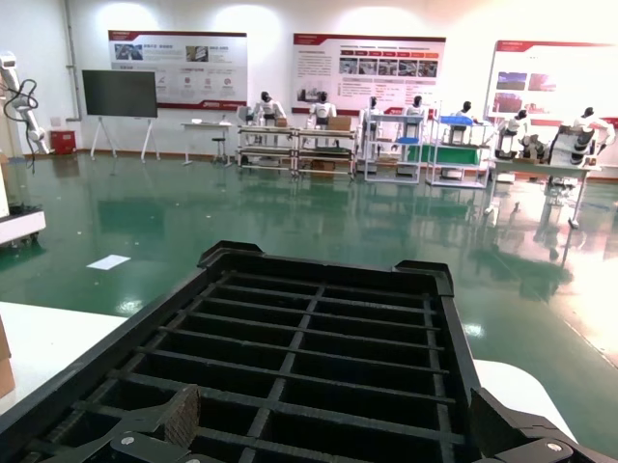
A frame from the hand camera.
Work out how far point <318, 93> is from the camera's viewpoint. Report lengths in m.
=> around 6.22 m
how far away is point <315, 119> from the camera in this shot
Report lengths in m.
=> around 5.93 m
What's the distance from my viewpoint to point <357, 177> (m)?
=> around 6.05 m
